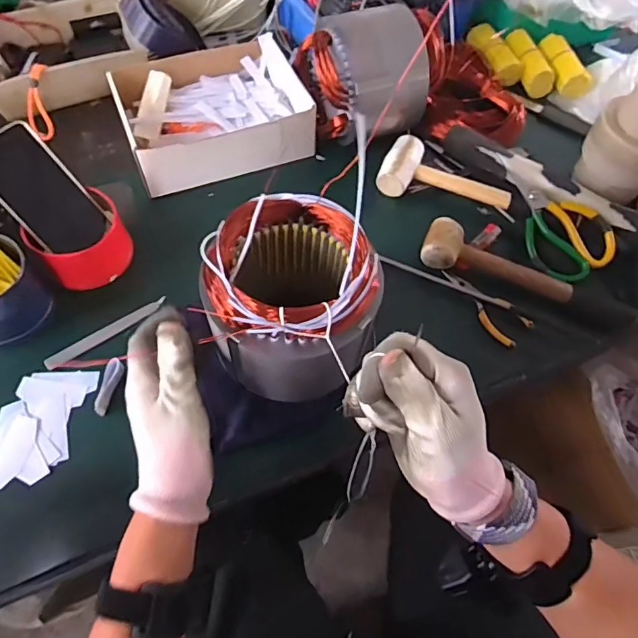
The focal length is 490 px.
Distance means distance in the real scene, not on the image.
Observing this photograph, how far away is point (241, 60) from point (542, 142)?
47.7cm

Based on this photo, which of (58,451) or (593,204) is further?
(593,204)

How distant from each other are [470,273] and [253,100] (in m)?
0.397

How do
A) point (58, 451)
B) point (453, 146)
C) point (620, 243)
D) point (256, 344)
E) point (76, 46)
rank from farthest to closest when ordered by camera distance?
point (76, 46) → point (453, 146) → point (620, 243) → point (58, 451) → point (256, 344)

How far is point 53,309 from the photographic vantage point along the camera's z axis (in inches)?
21.89

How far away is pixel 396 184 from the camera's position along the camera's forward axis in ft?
2.124

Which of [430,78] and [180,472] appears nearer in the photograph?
[180,472]

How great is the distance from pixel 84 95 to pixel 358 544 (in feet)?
3.480

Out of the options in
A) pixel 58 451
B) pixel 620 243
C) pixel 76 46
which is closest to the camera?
pixel 58 451

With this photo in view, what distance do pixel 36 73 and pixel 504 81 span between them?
2.310 ft

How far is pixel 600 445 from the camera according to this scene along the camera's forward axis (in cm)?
86.8

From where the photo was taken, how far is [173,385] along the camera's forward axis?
356 mm

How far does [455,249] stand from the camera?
22.90 inches

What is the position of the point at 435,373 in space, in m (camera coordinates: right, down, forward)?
(0.074, 0.034, 0.309)

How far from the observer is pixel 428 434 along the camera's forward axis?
0.297 m

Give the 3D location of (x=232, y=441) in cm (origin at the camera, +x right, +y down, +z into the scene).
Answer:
(-8.6, 12.1, 48.2)

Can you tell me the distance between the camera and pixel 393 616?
0.603 m

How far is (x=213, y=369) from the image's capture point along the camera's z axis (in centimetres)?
49.6

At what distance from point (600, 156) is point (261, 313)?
1.691 ft

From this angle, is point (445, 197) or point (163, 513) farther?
point (445, 197)

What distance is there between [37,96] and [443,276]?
61.0 centimetres

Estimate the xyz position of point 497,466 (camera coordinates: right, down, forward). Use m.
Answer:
(0.121, 0.100, 0.330)

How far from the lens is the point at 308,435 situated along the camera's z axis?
0.517m
